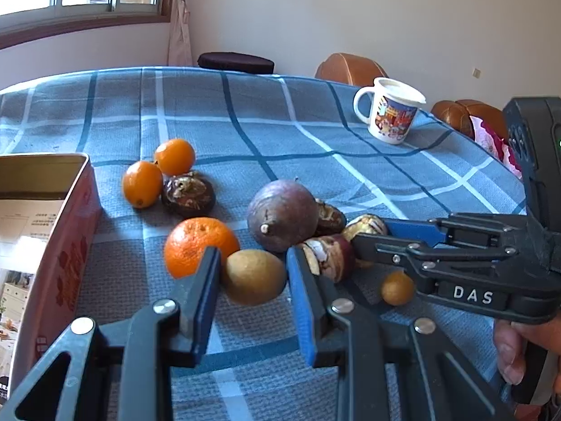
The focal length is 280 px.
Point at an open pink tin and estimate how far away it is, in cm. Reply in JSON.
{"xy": [83, 201], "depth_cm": 16.6}
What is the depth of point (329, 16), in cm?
203.5
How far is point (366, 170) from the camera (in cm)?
33.2
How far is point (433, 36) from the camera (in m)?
1.90
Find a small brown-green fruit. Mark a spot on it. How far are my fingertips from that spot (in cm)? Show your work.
Where the fingertips would meet: at (253, 256), depth ≈ 13.1 cm
Small brown-green fruit: at (255, 276), depth ≈ 10.6 cm
Ahead = object depth − fingertip depth = 10.6 − 13.1 = -2.5 cm
Right of the fingertips ≈ 0.1 cm
Down from the fingertips ≈ 0.2 cm
Total distance = √(ahead² + right² + down²) = √((-2.5)² + 0.1² + 0.2²) = 2.5 cm
